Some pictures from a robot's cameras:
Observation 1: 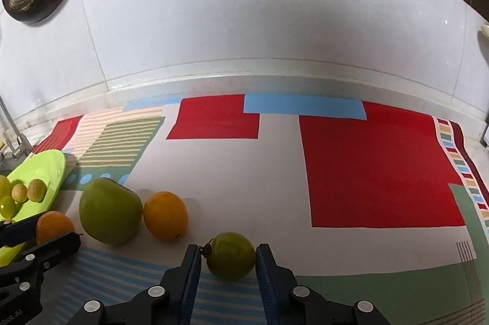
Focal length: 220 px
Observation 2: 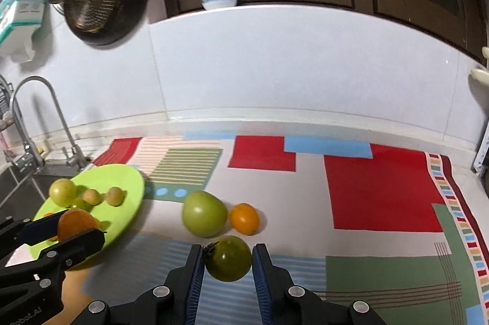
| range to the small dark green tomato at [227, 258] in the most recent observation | 11.1cm. |
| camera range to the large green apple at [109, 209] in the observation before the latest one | 12.8cm. |
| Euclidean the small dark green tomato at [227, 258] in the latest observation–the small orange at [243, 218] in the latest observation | 11.9cm. |
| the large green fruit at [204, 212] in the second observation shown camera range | 21.7cm. |
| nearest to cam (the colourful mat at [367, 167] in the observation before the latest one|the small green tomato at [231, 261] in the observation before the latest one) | The small green tomato. |
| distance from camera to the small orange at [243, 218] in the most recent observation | 22.8cm. |
